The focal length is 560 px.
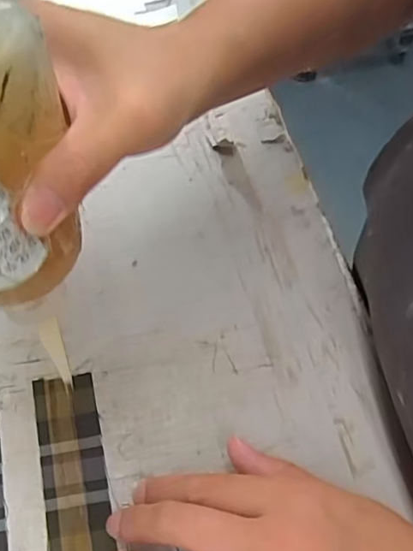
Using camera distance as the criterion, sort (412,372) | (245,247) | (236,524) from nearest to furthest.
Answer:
(236,524) < (412,372) < (245,247)

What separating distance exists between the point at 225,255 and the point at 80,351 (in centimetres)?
10.7

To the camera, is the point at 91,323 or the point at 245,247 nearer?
the point at 91,323

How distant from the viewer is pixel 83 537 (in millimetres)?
240

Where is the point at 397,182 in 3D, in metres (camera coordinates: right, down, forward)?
(0.084, -0.039, 0.278)

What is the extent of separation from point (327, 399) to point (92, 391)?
0.123 m

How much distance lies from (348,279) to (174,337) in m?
0.110

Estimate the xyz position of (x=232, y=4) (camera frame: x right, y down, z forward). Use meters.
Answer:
(0.009, -0.118, 0.271)

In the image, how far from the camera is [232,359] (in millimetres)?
304

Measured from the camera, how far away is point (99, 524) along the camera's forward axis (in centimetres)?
24.5

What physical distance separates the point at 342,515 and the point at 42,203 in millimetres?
158

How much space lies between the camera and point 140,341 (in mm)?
305

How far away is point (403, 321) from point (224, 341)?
9.0 cm

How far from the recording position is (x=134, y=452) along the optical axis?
267 millimetres

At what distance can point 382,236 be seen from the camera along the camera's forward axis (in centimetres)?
28.6

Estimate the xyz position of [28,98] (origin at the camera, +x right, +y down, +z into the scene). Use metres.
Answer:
(-0.055, -0.053, 0.171)

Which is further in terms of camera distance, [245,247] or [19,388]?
[245,247]

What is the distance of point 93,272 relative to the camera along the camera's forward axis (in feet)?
1.054

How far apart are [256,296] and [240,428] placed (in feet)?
0.272

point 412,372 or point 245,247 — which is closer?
point 412,372

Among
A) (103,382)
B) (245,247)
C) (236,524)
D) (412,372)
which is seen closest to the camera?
(236,524)

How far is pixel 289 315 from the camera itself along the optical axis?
0.327 m

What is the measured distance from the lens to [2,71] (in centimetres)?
15.9
